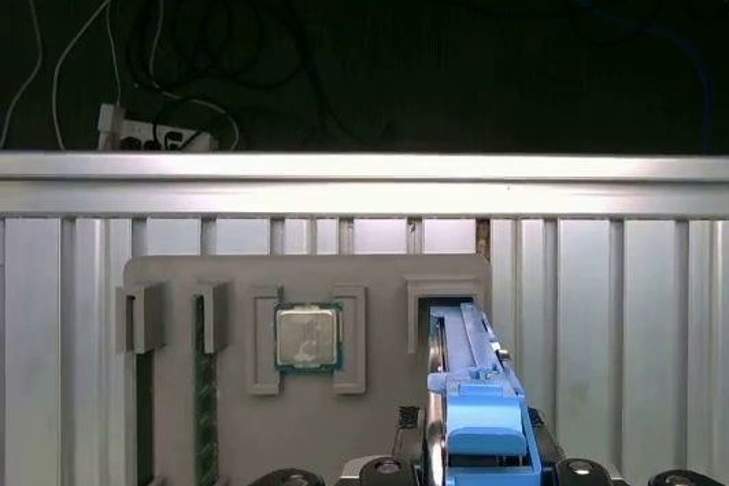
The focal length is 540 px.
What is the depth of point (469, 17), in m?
1.142
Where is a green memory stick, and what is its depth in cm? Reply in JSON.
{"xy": [204, 389], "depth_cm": 29.0}
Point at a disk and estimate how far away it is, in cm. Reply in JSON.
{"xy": [477, 410], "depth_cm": 12.7}
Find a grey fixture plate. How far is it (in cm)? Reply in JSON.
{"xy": [369, 281], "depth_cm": 30.7}
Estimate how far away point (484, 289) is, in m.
0.310
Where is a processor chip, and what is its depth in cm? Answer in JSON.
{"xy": [304, 337], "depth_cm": 29.4}
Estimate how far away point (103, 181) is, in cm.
31.0
